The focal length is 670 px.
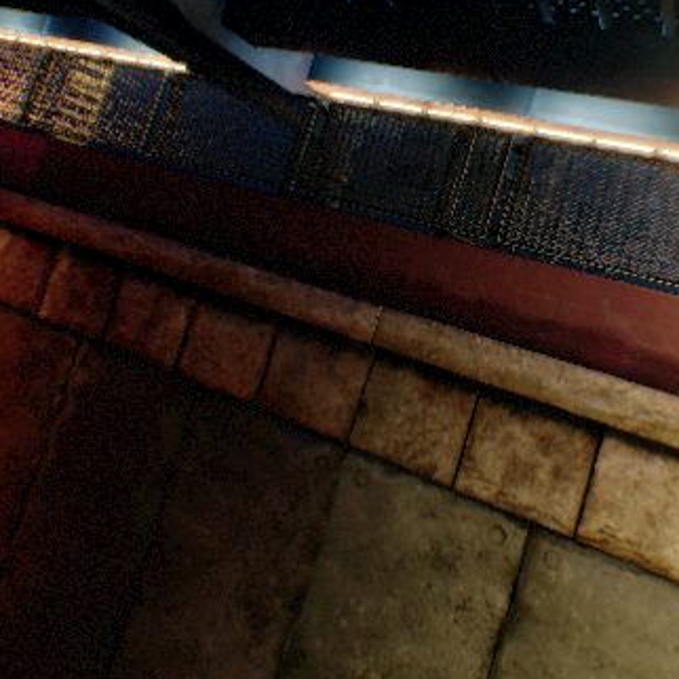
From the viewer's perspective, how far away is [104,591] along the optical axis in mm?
8721

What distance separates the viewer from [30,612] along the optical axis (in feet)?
30.4

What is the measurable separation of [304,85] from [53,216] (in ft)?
71.6

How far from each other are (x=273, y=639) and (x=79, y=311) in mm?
4604

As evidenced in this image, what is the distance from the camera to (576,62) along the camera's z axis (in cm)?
1745

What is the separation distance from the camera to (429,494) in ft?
22.0

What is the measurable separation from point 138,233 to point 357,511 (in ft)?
14.0

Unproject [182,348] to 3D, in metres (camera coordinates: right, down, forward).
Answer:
(-1.72, 0.04, 8.38)

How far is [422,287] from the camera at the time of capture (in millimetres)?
7037

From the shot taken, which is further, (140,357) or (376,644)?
(140,357)

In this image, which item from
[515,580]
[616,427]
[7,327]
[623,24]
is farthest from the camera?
[623,24]

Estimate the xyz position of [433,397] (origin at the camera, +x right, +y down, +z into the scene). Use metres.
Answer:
(0.96, 0.54, 6.69)

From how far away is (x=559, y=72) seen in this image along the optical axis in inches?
716

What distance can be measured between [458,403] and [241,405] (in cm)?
257

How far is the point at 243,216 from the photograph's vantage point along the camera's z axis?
27.3ft

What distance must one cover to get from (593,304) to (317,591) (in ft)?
13.0

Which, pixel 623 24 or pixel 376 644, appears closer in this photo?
pixel 376 644

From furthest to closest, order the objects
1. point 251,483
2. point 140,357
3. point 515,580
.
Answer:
point 140,357 → point 251,483 → point 515,580

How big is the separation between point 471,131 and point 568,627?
4838 millimetres

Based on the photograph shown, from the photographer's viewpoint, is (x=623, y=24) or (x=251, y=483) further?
(x=623, y=24)

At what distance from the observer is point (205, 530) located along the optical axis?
8.06 m

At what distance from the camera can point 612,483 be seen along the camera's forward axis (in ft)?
18.9

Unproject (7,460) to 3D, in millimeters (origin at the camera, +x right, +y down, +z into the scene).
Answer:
(-4007, 1409, 9726)
